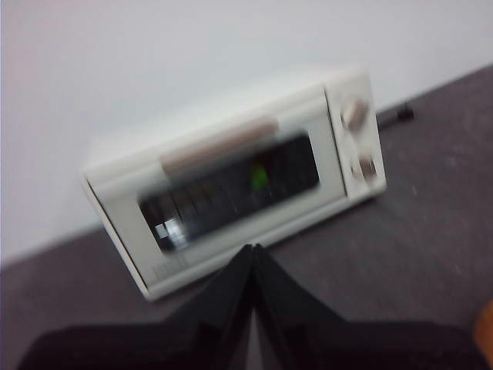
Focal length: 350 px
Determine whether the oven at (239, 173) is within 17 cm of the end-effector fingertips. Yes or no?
No
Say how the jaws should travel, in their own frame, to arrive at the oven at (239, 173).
1.6 cm to the left, 6.4 cm down, 29.7 cm forward
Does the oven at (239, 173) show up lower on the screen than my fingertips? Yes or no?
No
